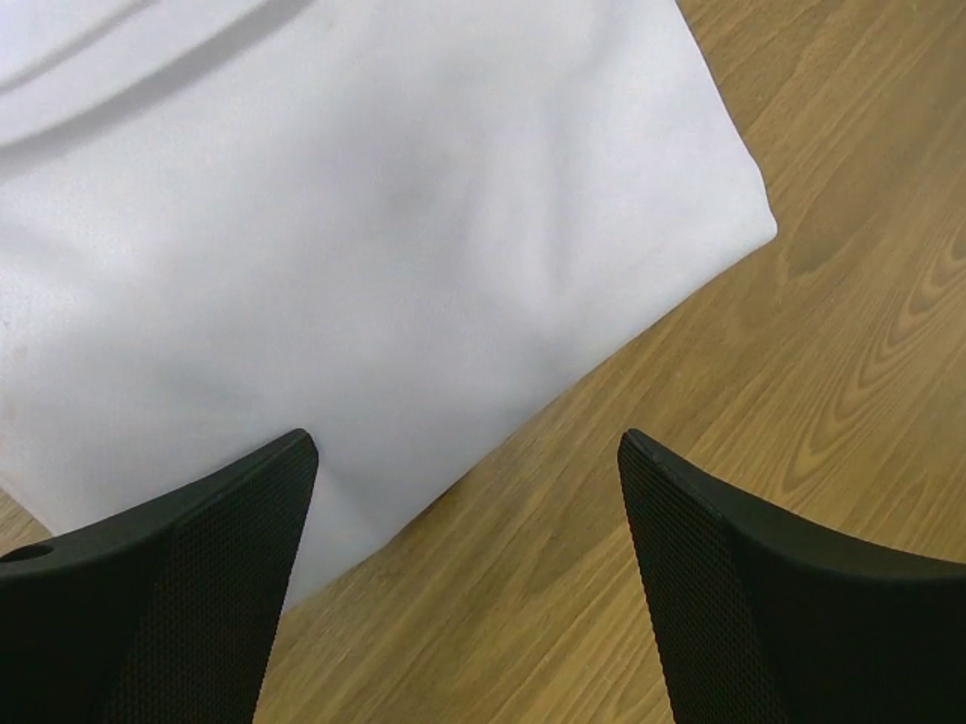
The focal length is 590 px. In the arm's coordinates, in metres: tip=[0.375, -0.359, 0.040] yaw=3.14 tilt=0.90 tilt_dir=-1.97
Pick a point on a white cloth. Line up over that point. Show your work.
White cloth: pixel (367, 225)
Spot straight below the gripper: (442, 435)
Gap right in the picture ≈ -0.019 m
Gap up in the picture ≈ 0.055 m
Picture right, in the arm's axes = (cos(yaw), sin(yaw)) = (cos(3.14), sin(3.14)) = (-1.000, 0.002)
Picture up, in the arm's axes = (-sin(yaw), cos(yaw)) = (-0.002, -1.000)
Move = gap right × picture right + gap up × picture up = -0.019 × (-1.000, 0.002) + 0.055 × (-0.002, -1.000) = (0.019, -0.055) m
New position = tip + move = (0.375, -0.359) + (0.019, -0.055) = (0.394, -0.414) m
Length of the move = √(0.019² + (-0.055)²) = 0.058 m
Lined up already (within 0.02 m)? 0.058 ≥ 0.02, so no
